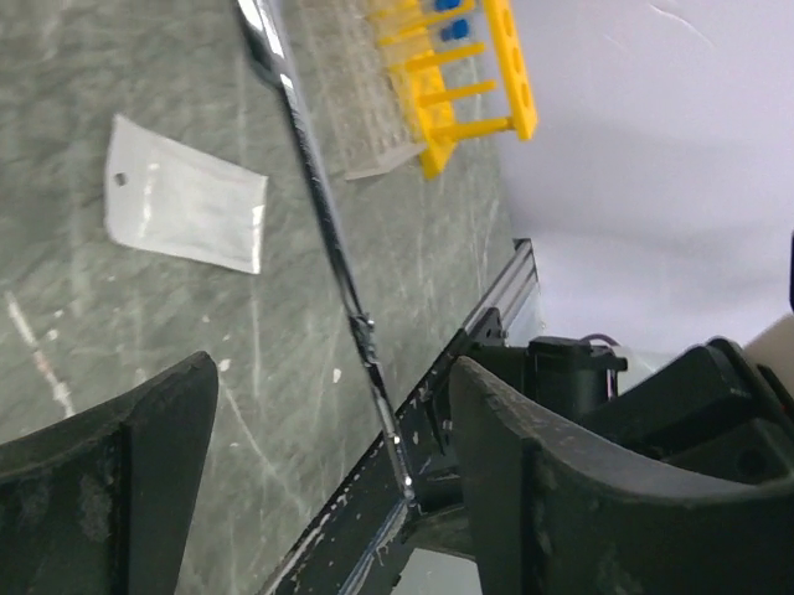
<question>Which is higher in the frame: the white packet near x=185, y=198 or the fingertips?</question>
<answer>The white packet near x=185, y=198 is higher in the frame.</answer>
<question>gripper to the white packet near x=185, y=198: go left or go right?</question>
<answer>From what I can see, left.</answer>
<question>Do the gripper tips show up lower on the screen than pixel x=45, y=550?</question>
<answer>No.</answer>
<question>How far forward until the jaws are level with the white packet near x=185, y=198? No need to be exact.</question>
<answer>13 cm more.</answer>
